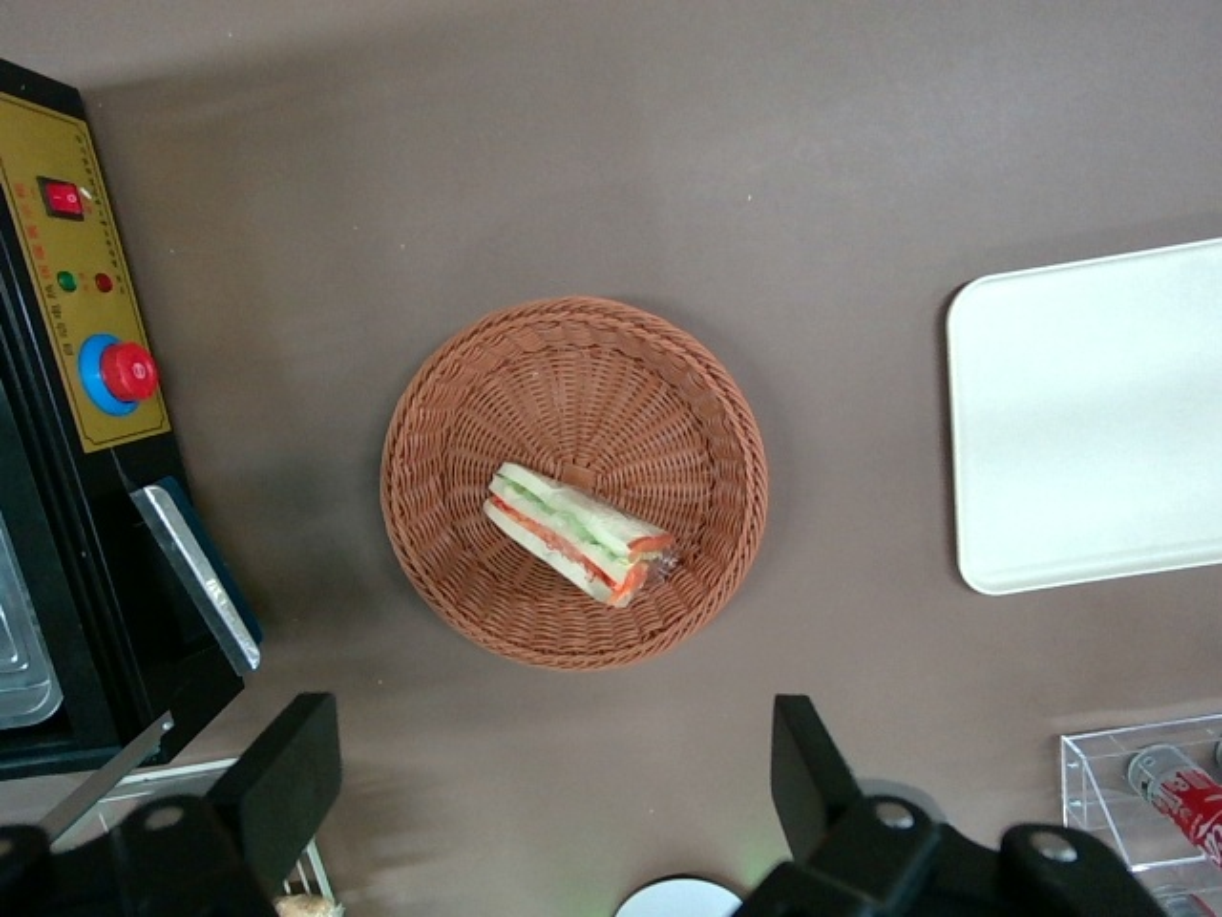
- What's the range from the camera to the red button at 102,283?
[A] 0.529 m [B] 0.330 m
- A
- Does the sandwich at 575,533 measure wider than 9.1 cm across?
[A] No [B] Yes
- A
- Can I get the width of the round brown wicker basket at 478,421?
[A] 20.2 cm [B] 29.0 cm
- B
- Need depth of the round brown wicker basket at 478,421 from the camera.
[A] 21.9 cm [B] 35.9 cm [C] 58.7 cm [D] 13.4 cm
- C
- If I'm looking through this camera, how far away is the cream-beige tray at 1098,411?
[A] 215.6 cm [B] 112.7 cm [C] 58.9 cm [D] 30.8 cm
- C
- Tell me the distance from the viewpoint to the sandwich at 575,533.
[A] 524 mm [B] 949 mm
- A
